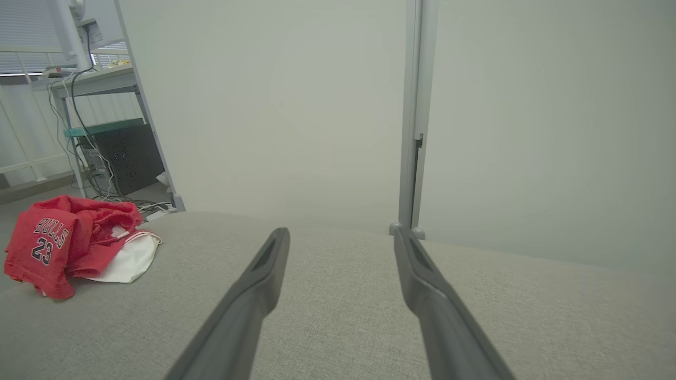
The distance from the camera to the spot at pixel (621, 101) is 0.462 metres.
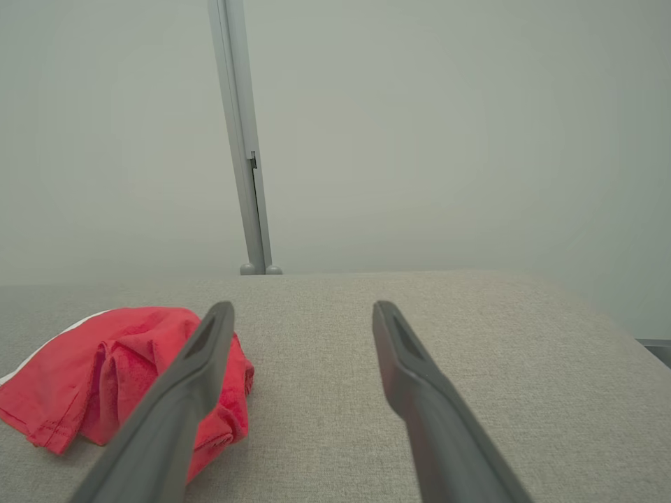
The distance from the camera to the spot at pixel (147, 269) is 0.839 metres.
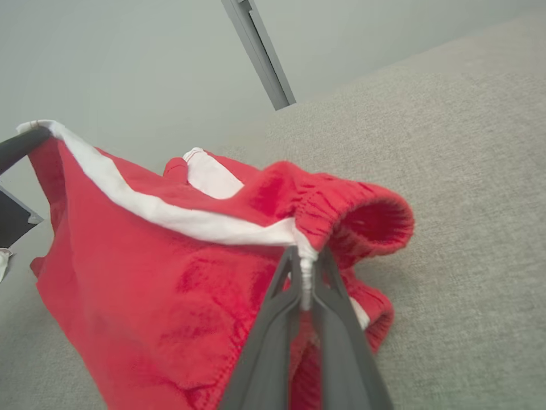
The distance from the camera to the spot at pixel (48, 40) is 0.699 metres.
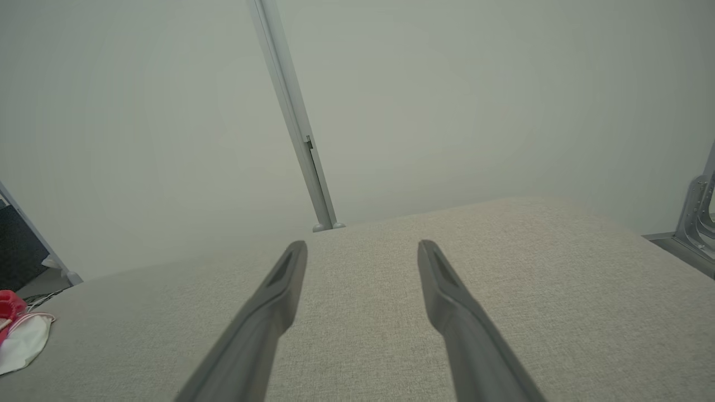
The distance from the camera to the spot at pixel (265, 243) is 0.528 metres.
